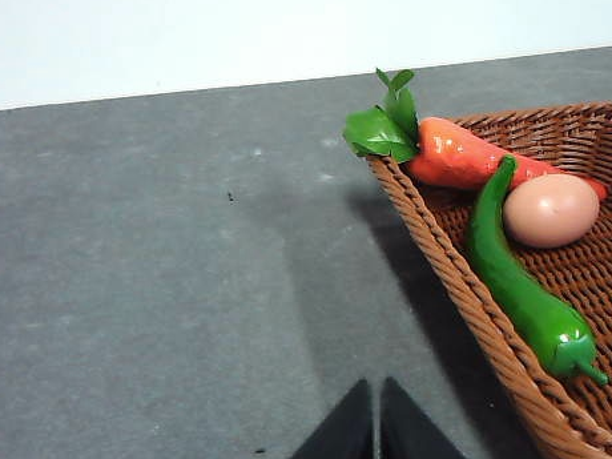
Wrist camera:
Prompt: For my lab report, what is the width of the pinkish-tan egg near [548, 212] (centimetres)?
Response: 5.5 centimetres

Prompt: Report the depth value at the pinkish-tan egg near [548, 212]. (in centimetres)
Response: 35.2 centimetres

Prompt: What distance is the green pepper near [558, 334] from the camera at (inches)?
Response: 10.1 inches

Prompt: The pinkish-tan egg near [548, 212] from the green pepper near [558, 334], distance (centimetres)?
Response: 11.4 centimetres

